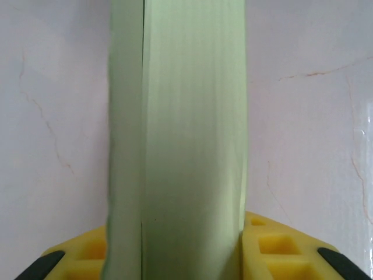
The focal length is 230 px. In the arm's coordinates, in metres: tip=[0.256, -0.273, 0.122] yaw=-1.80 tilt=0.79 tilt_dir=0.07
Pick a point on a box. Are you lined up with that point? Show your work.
Box: at (186, 145)
Spot straight below the gripper: (227, 216)
Gap right in the picture: about 0.010 m (as if seen from straight overhead; perspective puts the point's pixel left of the landing spot)
Gap up in the picture: about 0.023 m
Picture right, in the arm's axes = (cos(yaw), sin(yaw)) = (cos(-1.80), sin(-1.80)) = (-0.227, -0.974)
Picture up, in the arm's axes = (-sin(yaw), cos(yaw)) = (0.974, -0.227)
Move = gap right * picture right + gap up * picture up = 0.010 * (-0.227, -0.974) + 0.023 * (0.974, -0.227) = (0.020, -0.015) m
Goal = tip + move = (0.256, -0.273) + (0.020, -0.015) = (0.276, -0.288) m
Distance to move = sqrt(0.020^2 + (-0.015)^2) = 0.025 m
Lined up (within 0.02 m)? 0.025 >= 0.02, so no
